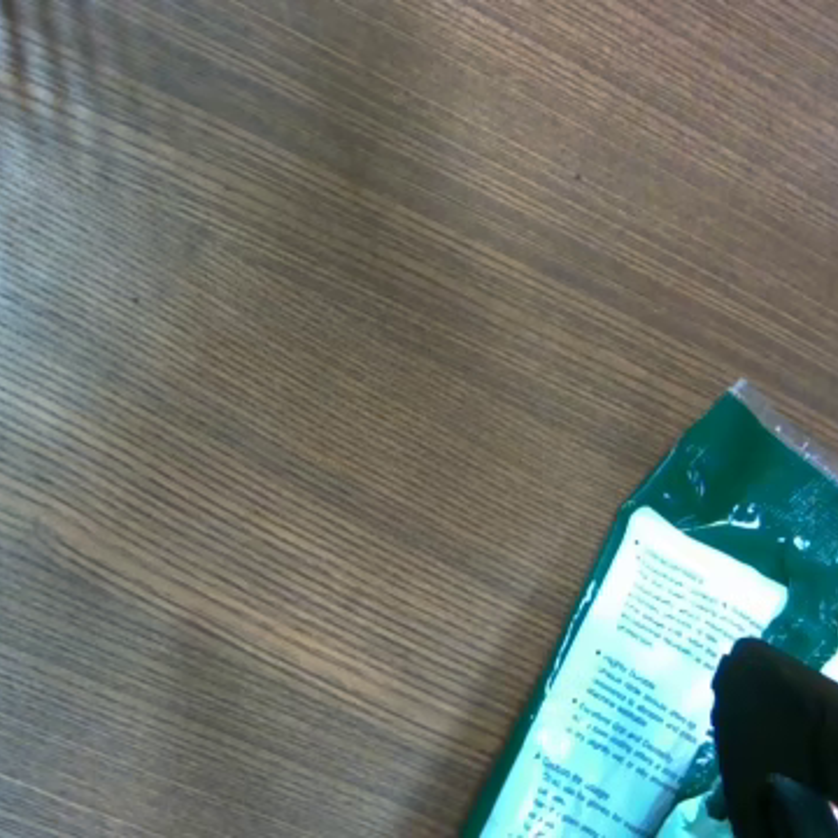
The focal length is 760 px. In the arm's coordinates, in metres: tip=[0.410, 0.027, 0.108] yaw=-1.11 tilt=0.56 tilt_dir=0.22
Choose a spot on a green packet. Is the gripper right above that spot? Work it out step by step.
Green packet: at (762, 548)
Where the gripper would land: (255, 575)
Error right in the image ~ 0.153 m
Error up in the image ~ 0.009 m
Image right, in the arm's axes = (cos(yaw), sin(yaw)) = (cos(-1.11), sin(-1.11)) = (0.445, -0.896)
Image up, in the arm's axes = (-sin(yaw), cos(yaw)) = (0.896, 0.445)
Move = error right * image right + error up * image up = 0.153 * (0.445, -0.896) + 0.009 * (0.896, 0.445) = (0.076, -0.133) m
Goal = tip + move = (0.410, 0.027) + (0.076, -0.133) = (0.486, -0.106) m
Distance to move = sqrt(0.076**2 + (-0.133)**2) = 0.153 m
Lined up (within 0.02 m)? 0.153 >= 0.02, so no
